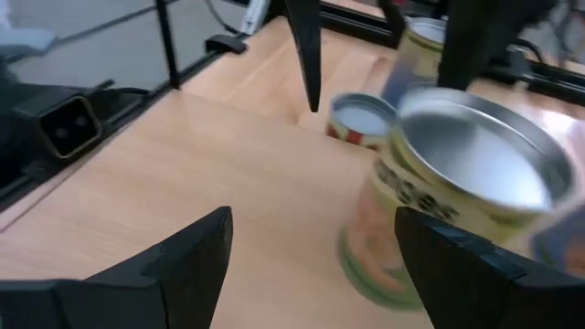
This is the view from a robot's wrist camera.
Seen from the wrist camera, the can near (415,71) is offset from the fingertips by 12.3 cm to the right.
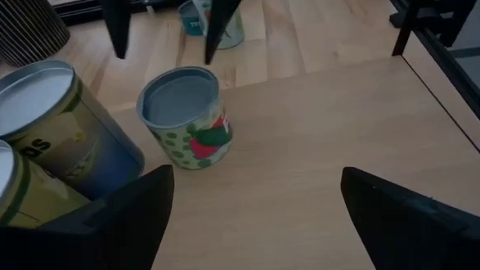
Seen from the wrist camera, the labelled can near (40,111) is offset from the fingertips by 13.2 cm to the left.
